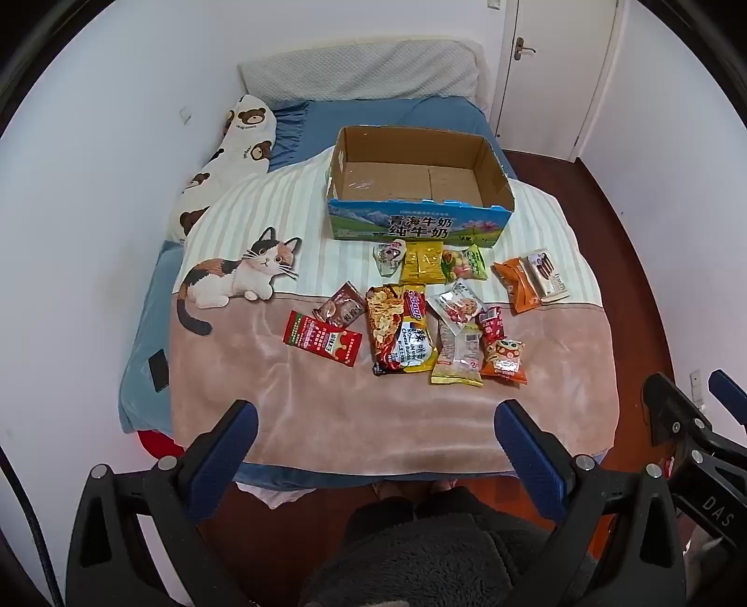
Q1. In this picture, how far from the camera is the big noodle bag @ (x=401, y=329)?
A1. 51.3 cm.

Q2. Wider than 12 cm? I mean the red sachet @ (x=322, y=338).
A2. No.

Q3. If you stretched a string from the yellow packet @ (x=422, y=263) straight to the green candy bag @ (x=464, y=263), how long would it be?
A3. 9.1 cm.

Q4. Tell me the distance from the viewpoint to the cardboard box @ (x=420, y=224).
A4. 53.0 cm.

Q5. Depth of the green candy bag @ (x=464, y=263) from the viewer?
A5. 56.2 cm.

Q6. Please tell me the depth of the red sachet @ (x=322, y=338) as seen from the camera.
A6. 53.6 cm.

